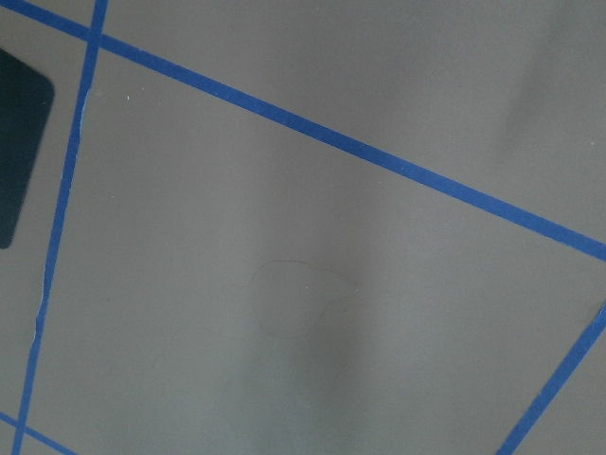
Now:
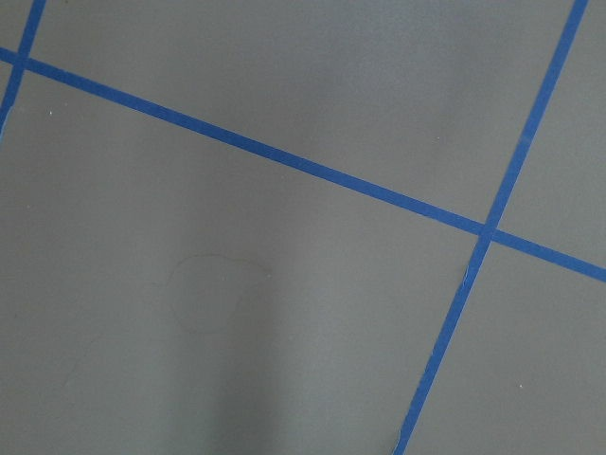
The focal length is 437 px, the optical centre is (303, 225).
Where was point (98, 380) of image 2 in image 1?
[183, 366]
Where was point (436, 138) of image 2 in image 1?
[588, 144]
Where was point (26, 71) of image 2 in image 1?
[100, 49]
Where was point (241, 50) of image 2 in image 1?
[338, 23]
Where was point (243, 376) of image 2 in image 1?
[323, 384]
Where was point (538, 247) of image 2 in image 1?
out of view
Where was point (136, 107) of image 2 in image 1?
[216, 93]
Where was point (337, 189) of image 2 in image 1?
[445, 199]
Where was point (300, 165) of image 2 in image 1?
[402, 168]
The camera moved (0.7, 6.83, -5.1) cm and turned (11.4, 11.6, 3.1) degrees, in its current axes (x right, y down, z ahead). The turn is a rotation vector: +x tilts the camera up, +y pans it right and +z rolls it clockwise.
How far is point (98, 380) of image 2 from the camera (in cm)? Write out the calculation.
Same point in image 1: (183, 366)
Lens distortion: small
Corrected for the turn = (183, 366) rotated by (-11.4, -11.6, -3.1) degrees = (75, 498)
Parallax in y = 498 − 380 = 118 px
Pixels from centre = 498 − 225 = 273 px
Depth = (focal length × move down − pixels from centre × move ahead) / parallax = (437 × 6.83 − 273 × (-5.1)) / 118 = (2984.71 − (-1392.3)) / 118 = 4377.01 / 118 = 37.1 cm
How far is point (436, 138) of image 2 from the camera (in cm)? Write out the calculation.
Same point in image 1: (588, 144)
Lens distortion: small
Corrected for the turn = (588, 144) rotated by (-11.4, -11.6, -3.1) degrees = (469, 224)
Parallax in y = 224 − 138 = 86 px
Pixels from centre = 224 − 225 = -1 px
Depth = (focal length × move down − pixels from centre × move ahead) / parallax = (437 × 6.83 − (-1) × (-5.1)) / 86 = (2984.71 − 5.1) / 86 = 2979.61 / 86 = 34.6 cm
